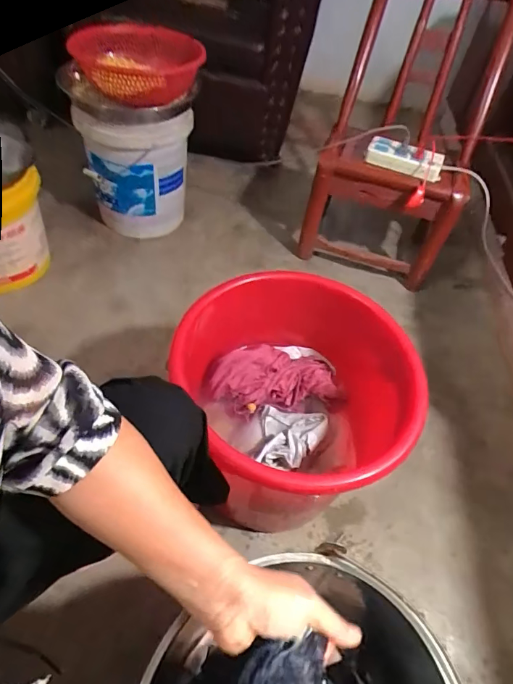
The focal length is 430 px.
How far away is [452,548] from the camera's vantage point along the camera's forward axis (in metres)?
0.817

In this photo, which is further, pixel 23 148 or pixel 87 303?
pixel 87 303

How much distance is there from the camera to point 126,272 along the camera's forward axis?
117.4cm

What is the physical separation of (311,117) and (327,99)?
0.151m

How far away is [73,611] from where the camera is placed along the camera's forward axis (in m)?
0.682

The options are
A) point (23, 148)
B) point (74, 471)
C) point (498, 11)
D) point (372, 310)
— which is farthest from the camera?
point (498, 11)

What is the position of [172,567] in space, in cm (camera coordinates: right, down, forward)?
(-6.7, 18.0, 34.4)

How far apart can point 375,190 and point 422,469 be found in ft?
2.219

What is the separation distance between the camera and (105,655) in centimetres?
65.2

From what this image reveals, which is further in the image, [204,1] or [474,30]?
[474,30]

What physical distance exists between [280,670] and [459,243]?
5.047 ft

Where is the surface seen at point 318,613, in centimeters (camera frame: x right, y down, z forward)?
(5.0, 22.0, 34.9)

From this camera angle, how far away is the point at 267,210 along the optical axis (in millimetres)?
1416

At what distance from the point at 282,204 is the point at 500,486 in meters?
0.991

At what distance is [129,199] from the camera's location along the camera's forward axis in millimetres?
1095

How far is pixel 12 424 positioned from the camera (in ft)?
1.028

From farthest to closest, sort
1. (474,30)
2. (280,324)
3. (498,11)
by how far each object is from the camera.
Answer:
(474,30), (498,11), (280,324)

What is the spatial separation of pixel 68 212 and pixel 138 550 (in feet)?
3.858

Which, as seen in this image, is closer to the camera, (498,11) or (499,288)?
(499,288)

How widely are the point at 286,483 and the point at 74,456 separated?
0.811 feet

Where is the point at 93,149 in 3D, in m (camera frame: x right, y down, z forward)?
(-0.394, -0.464, 1.042)

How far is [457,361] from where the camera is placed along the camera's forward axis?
1069 millimetres

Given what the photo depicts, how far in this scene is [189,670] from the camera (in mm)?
504
